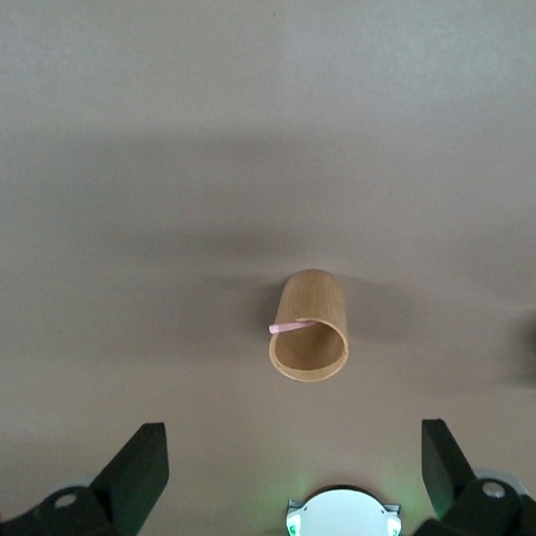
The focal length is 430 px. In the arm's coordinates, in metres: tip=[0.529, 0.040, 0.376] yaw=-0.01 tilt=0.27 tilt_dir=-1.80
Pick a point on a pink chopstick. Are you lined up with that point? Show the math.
Pink chopstick: pixel (290, 327)
Going straight down, the gripper lands at: (331, 202)
Gap right in the picture ≈ -0.038 m
Gap up in the picture ≈ -0.100 m
Picture right, in the arm's axes = (cos(yaw), sin(yaw)) = (cos(-0.01), sin(-0.01)) = (1.000, -0.010)
Picture up, in the arm's axes = (-sin(yaw), cos(yaw)) = (0.010, 1.000)
Move = gap right × picture right + gap up × picture up = -0.038 × (1.000, -0.010) + (-0.100) × (0.010, 1.000) = (-0.039, -0.100) m
Target = tip + move = (0.529, 0.040) + (-0.039, -0.100) = (0.490, -0.060) m
Distance to move = √((-0.039)² + (-0.100)²) = 0.107 m
Lined up (within 0.02 m)? 0.107 ≥ 0.02, so no
